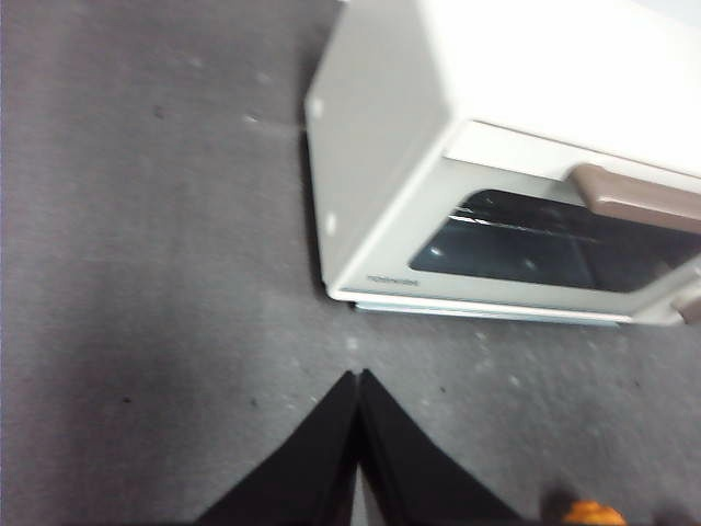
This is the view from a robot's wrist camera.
Which sits further from the lens, the surface at (x=469, y=128) or the surface at (x=126, y=86)? -> surface at (x=126, y=86)
What's the z-distance of the surface at (x=170, y=262) from the camera, in inches? No need to be exact. -> 14
Is the surface at (x=145, y=250) at less than 29 in from the camera? -> Yes.
Measure the straight-line distance from the surface at (x=514, y=459) to the surface at (x=223, y=23). Use inches. No need to be exact. -> 20
Nearer to camera: the surface at (x=537, y=88), or the surface at (x=514, y=459)? -> surface at (x=537, y=88)
Please determine how far apart the surface at (x=145, y=250) and the surface at (x=537, y=88) are. Use inches. No need to be exact. -> 11
